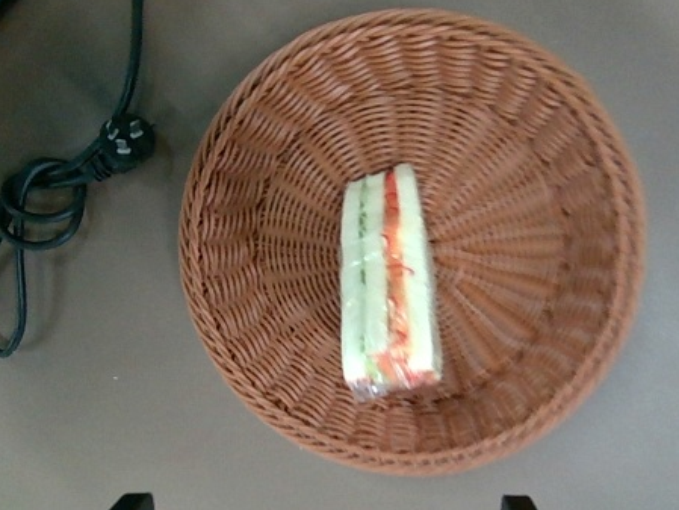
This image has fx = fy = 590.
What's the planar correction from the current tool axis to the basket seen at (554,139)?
0.126 m to the right and 0.127 m up, roughly.
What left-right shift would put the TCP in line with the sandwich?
Something like 0.023 m to the right.
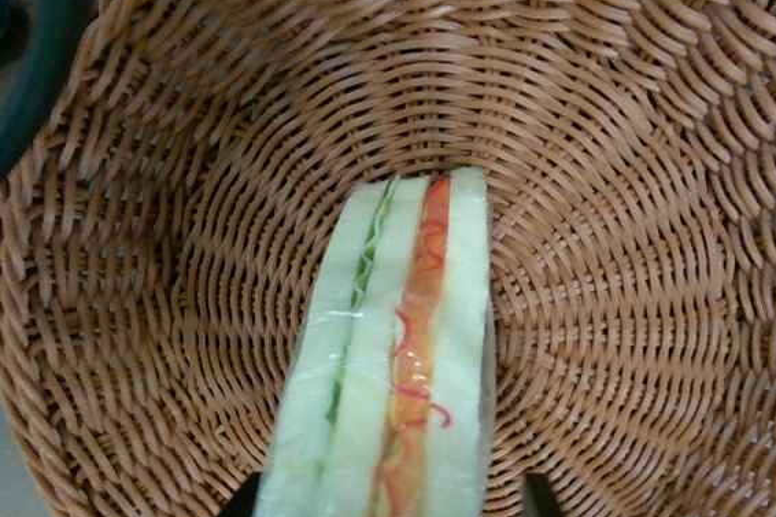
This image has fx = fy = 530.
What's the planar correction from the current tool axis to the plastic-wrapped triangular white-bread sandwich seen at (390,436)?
0.000 m to the left and 0.031 m up, roughly.
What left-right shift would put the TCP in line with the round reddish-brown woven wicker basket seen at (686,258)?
Something like 0.100 m to the right.
